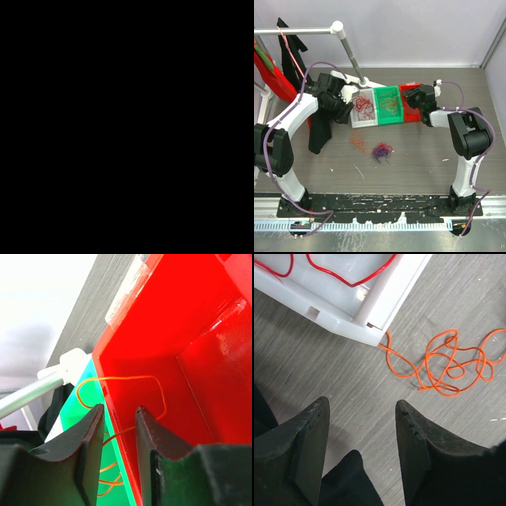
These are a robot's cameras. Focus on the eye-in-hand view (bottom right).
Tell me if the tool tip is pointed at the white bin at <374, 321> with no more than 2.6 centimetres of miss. yes
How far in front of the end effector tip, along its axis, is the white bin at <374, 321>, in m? 0.070
